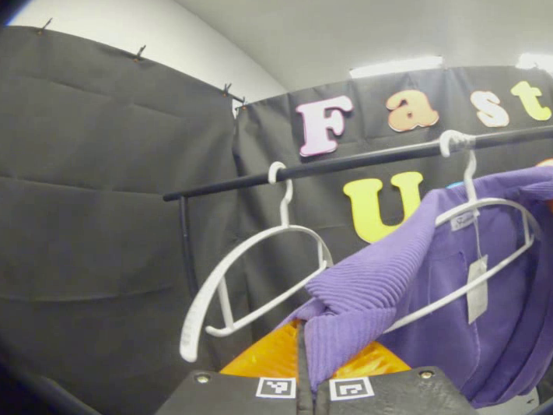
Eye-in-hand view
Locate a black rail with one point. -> 355,160
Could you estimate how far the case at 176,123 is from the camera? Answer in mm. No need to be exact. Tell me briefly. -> I can't see the case here.
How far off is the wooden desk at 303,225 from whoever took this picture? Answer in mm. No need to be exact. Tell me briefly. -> This photo doesn't show any wooden desk.
